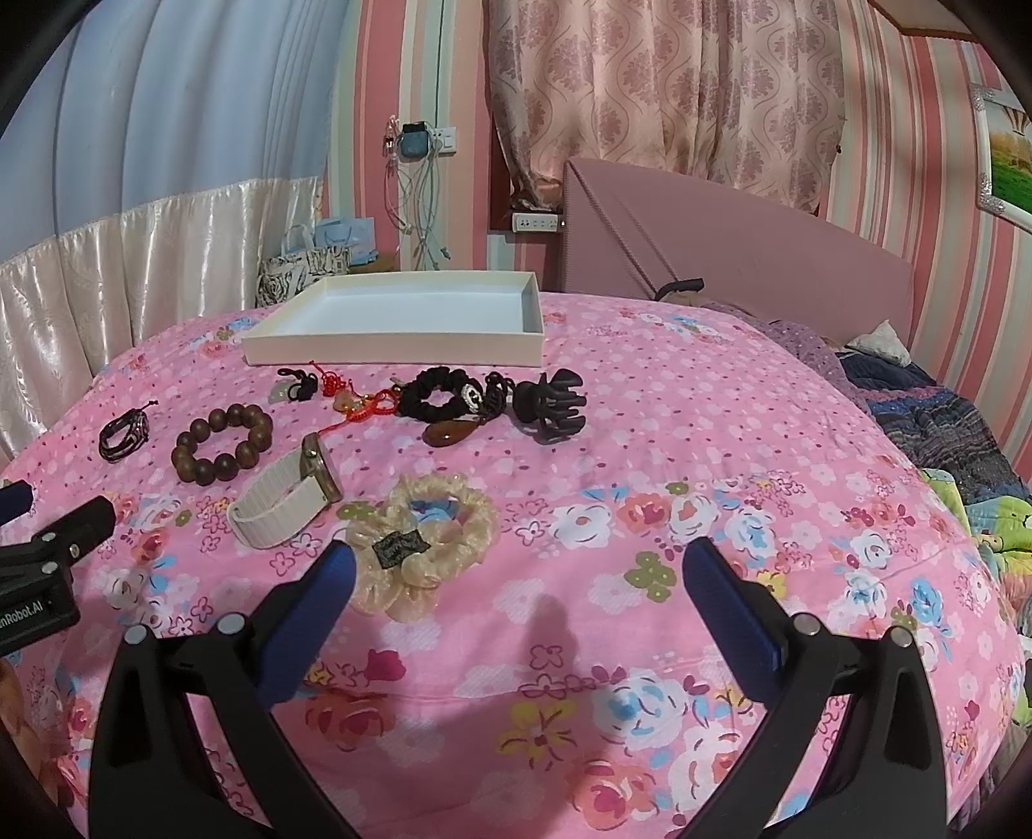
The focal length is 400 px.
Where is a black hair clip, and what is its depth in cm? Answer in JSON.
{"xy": [549, 403], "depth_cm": 27.1}
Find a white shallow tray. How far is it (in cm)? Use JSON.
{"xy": [399, 315], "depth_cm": 48.5}
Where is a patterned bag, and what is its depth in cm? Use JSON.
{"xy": [284, 275], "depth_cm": 78.5}
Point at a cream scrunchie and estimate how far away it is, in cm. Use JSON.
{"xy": [403, 590], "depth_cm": 16.5}
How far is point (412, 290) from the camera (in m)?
0.558
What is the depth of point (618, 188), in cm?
104.8
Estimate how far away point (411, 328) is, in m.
0.449
